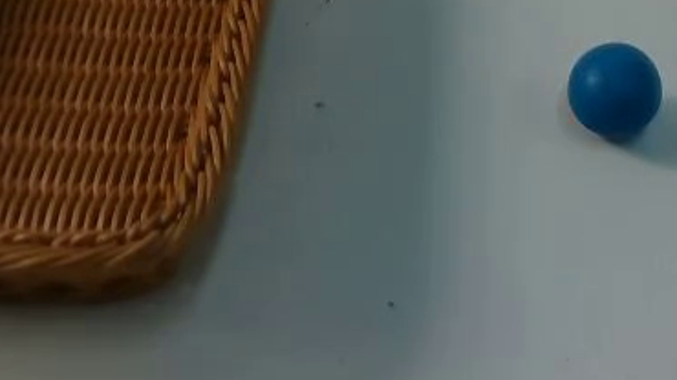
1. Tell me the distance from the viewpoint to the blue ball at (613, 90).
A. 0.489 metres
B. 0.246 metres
A
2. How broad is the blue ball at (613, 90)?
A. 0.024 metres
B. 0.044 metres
B
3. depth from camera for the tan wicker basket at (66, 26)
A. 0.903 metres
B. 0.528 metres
B
